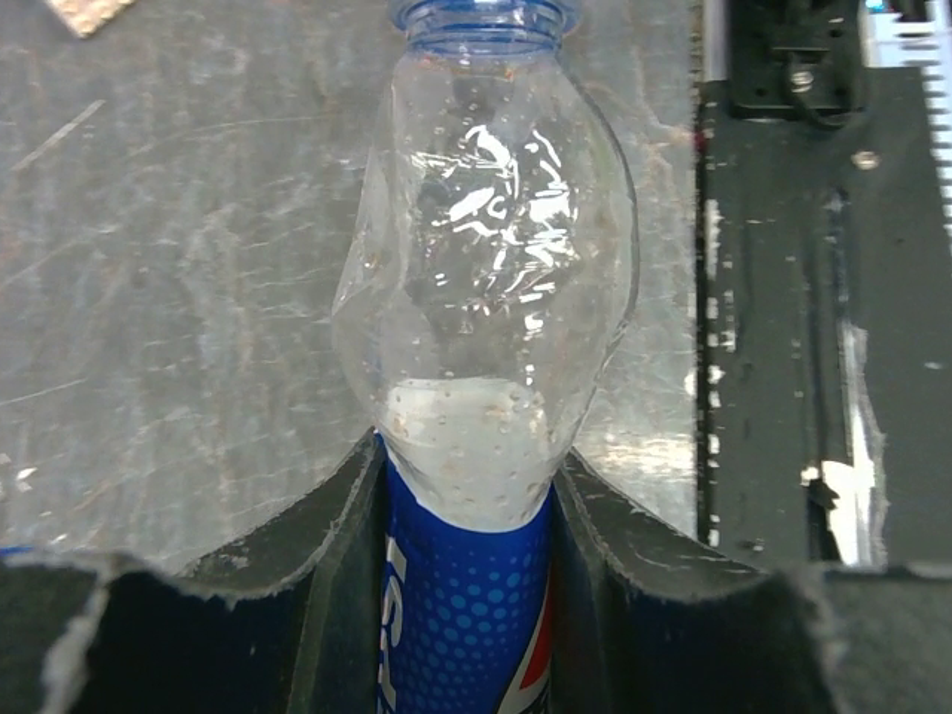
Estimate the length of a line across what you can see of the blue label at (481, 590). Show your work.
Actual size ≈ 2.6 cm
Edge pixels: (384, 588), (545, 592)
Size in pixels = √((545 − 384)² + (592 − 588)²) = 161 px
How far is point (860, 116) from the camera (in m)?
0.33
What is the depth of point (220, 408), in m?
0.33
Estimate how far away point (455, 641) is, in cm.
9.6
